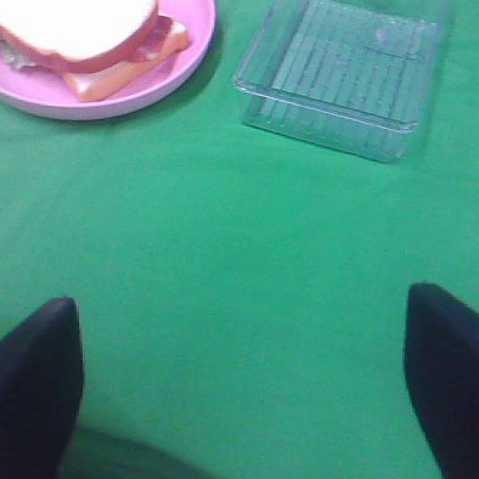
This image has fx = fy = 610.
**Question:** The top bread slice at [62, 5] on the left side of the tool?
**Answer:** Yep.

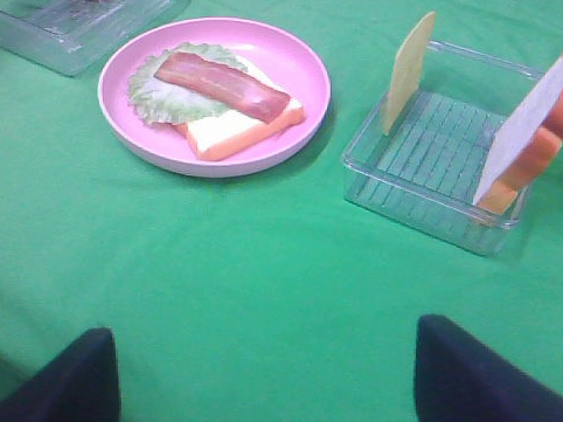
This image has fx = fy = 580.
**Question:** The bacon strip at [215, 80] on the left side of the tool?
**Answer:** Yep.

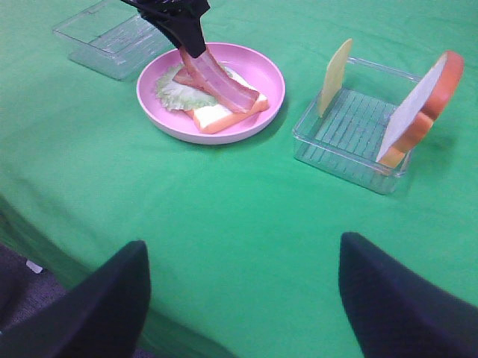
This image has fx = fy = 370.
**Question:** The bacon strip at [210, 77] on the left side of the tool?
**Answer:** Yep.

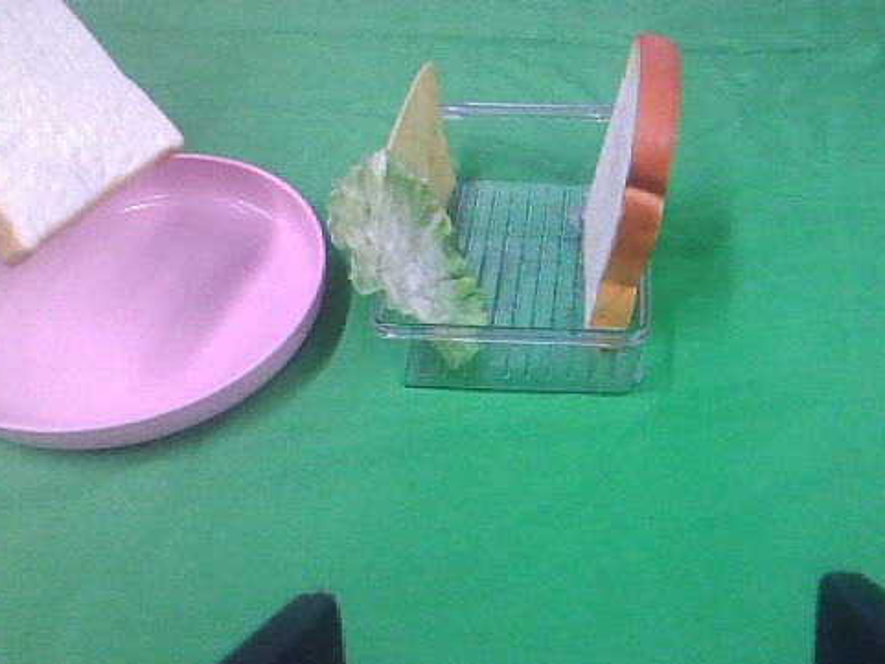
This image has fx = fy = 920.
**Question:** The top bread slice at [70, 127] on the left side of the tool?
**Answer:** Yep.

